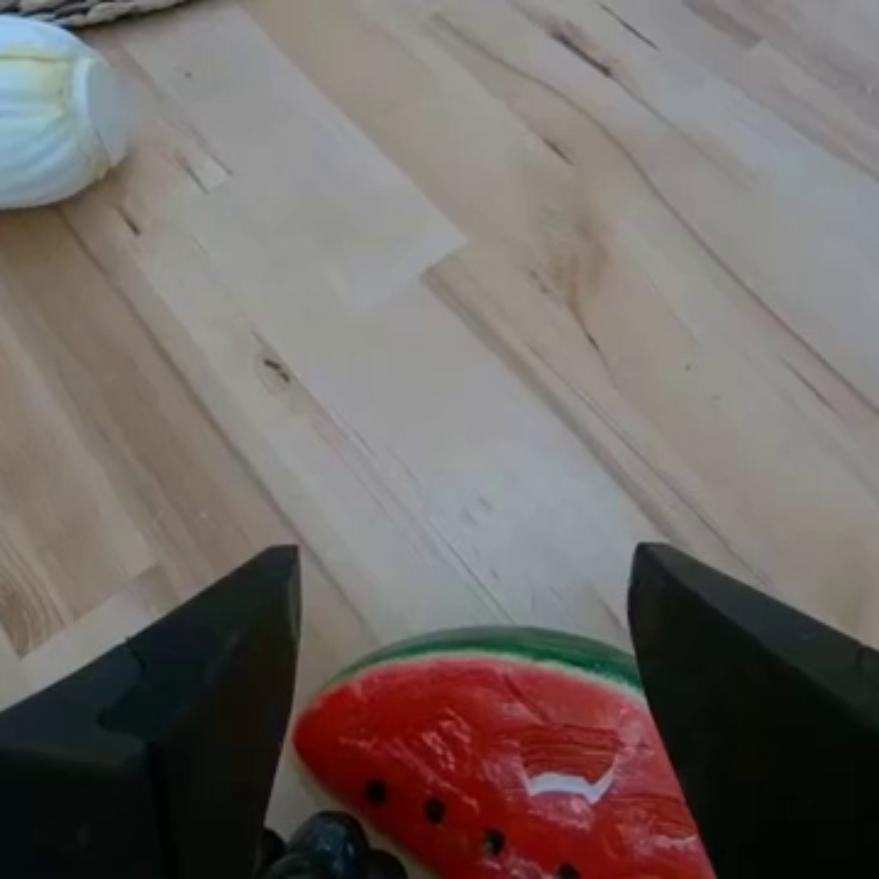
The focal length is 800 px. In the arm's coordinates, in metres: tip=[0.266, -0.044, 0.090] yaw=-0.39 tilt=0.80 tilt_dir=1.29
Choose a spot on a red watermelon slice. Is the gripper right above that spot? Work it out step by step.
Red watermelon slice: pixel (479, 741)
Spot straight below the gripper: (484, 658)
Error right in the picture ≈ -0.002 m
Error up in the picture ≈ -0.016 m
Picture right, in the arm's axes = (cos(yaw), sin(yaw)) = (cos(-0.39), sin(-0.39)) = (0.925, -0.380)
Picture up, in the arm's axes = (-sin(yaw), cos(yaw)) = (0.380, 0.925)
Move = error right × picture right + error up × picture up = -0.002 × (0.925, -0.380) + (-0.016) × (0.380, 0.925) = (-0.008, -0.014) m
New position = tip + move = (0.266, -0.044) + (-0.008, -0.014) = (0.258, -0.058) m
Length of the move = √((-0.008)² + (-0.014)²) = 0.016 m
Lined up (within 0.02 m)? 0.016 < 0.02, so yes
